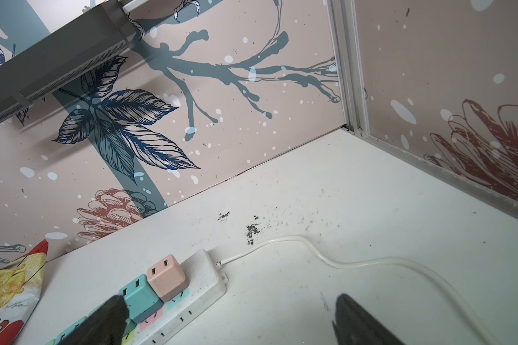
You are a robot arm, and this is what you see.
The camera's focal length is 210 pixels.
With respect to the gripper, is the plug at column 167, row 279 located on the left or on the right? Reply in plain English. From the hand's current position, the plug at column 167, row 279 is to the left.
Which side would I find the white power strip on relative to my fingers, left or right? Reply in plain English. Relative to my fingers, the white power strip is on my left.
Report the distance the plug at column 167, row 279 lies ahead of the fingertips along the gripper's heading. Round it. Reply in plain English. For the fingertips to be even with the plug at column 167, row 279, the arm must advance 0.14 m.
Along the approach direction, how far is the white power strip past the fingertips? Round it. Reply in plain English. The axial distance from the jaws to the white power strip is 0.10 m.
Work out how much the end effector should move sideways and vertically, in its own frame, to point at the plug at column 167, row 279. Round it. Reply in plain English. In the gripper's frame, pointing the fingers straight at the plug at column 167, row 279 calls for a shift of 0.08 m left and 0.15 m down.
